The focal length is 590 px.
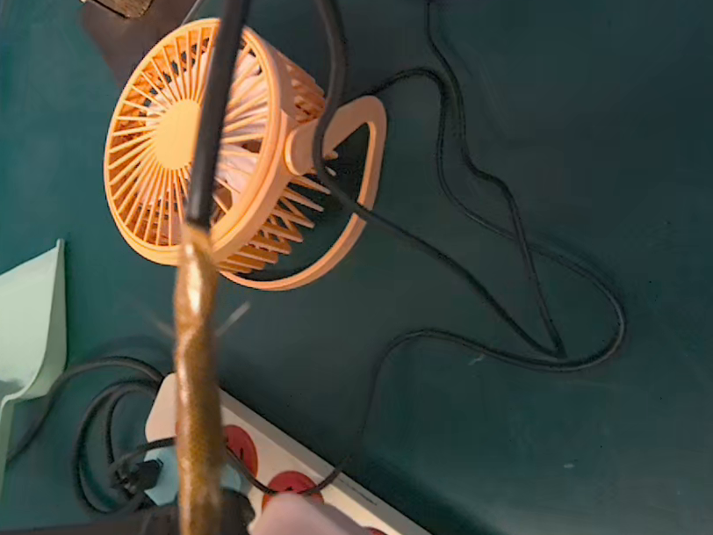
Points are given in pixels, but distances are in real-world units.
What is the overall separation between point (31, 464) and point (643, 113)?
482 mm

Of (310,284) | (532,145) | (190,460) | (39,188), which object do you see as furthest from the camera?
(39,188)

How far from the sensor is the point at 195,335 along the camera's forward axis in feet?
0.277

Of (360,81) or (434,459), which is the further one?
(360,81)

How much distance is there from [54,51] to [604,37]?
47.5 cm

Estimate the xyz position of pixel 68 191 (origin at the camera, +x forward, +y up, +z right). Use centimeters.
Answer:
(49.3, 6.5, -26.1)

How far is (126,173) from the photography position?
1.062 ft

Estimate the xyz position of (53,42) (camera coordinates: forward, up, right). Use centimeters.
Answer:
(53.9, 21.8, -30.8)

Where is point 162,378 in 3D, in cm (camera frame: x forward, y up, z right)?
(40.7, -7.4, -13.7)

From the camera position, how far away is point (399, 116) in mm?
358

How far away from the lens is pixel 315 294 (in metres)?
0.366

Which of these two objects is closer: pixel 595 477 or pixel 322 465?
pixel 595 477

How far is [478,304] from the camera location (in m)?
0.327

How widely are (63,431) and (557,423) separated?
358mm

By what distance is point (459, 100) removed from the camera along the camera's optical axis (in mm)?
342

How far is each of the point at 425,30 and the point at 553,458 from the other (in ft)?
0.704

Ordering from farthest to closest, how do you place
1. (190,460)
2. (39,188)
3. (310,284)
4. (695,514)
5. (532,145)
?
1. (39,188)
2. (310,284)
3. (532,145)
4. (695,514)
5. (190,460)

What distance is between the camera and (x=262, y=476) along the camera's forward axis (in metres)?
0.336

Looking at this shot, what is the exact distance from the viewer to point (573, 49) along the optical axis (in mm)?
324

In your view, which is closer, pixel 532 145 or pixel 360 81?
pixel 532 145

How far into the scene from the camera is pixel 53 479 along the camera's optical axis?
45.0 cm

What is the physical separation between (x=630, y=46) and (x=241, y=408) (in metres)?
0.261

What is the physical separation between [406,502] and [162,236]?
0.177 m
